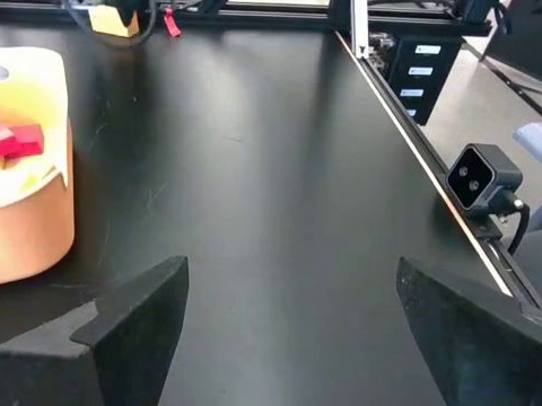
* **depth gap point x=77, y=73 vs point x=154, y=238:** 0.168 m.
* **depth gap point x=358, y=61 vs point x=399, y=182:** 0.192 m.
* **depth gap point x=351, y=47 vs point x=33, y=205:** 0.378 m.
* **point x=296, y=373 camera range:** 0.213 m.
